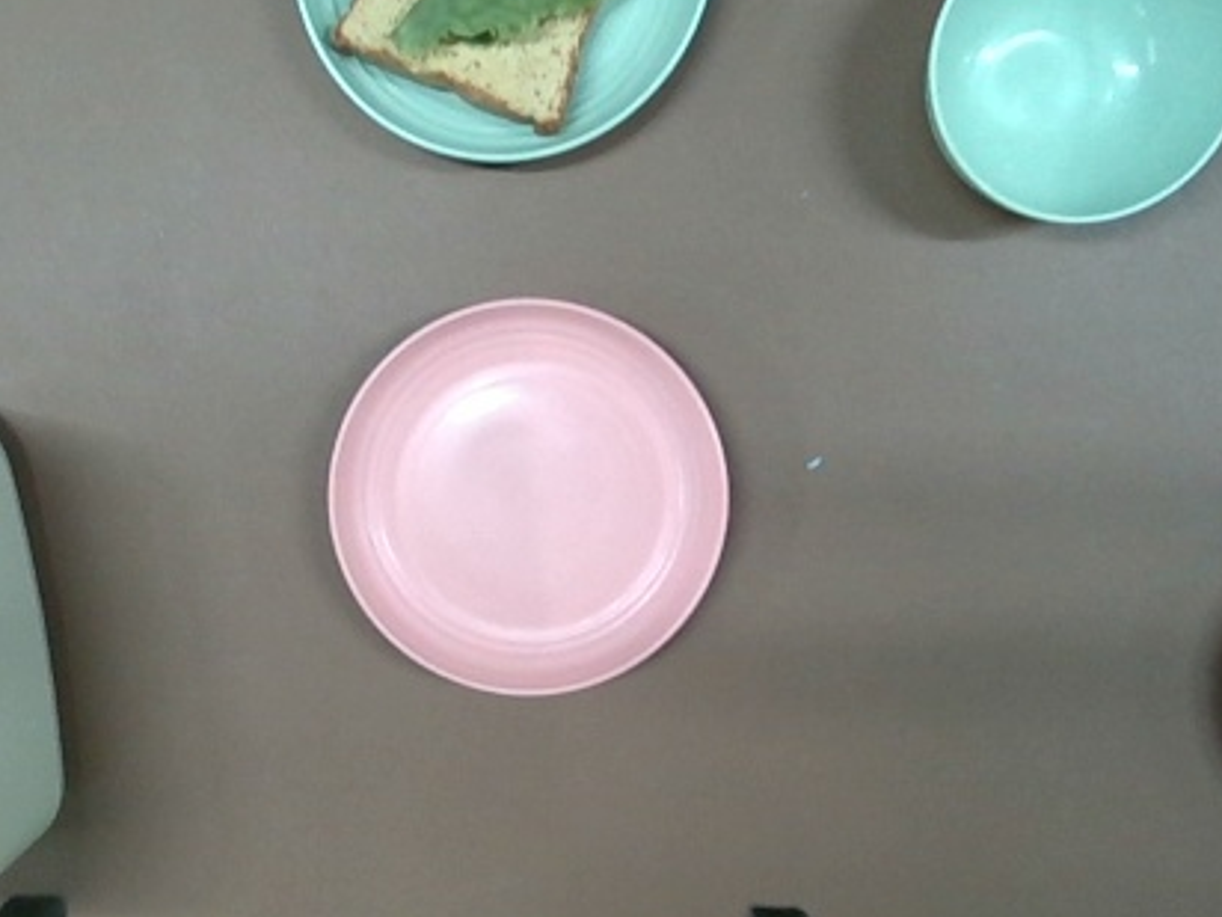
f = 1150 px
Question: How wide must the gripper open to fit around the pink plate at (526,491)?
Answer: 201 millimetres

Question: What's the depth of the pink plate at (526,491) in this frame?
Answer: 592 millimetres

Question: Looking at this photo, what's the depth of the pale blue plate at (645,25)?
Answer: 545 millimetres

